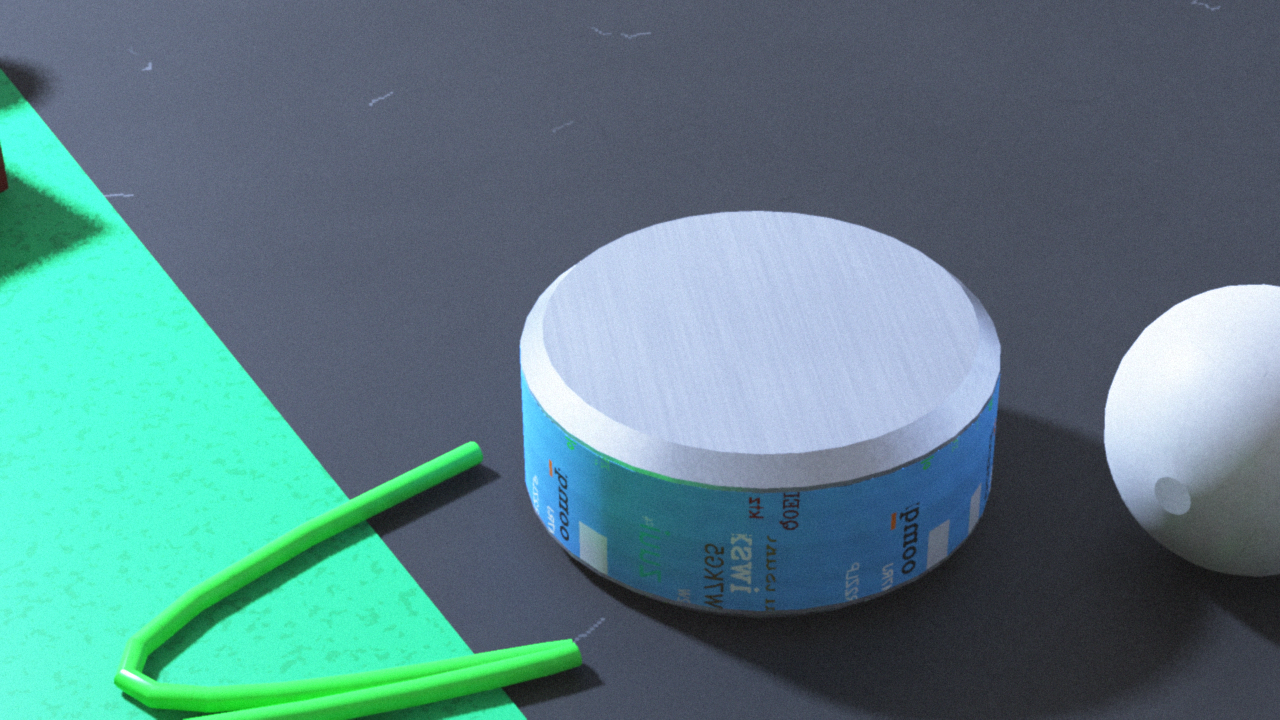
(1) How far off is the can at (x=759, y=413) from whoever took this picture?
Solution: 43.6 centimetres
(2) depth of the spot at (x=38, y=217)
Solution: 55.6 centimetres
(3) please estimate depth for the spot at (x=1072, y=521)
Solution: 46.7 centimetres
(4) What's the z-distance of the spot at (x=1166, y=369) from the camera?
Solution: 43.3 centimetres
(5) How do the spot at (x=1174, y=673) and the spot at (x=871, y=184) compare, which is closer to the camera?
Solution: The spot at (x=1174, y=673)
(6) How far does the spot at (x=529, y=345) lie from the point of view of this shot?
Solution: 45.7 centimetres
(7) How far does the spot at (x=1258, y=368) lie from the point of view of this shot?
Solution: 42.5 centimetres
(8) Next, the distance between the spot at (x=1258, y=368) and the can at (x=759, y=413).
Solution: 8.2 centimetres
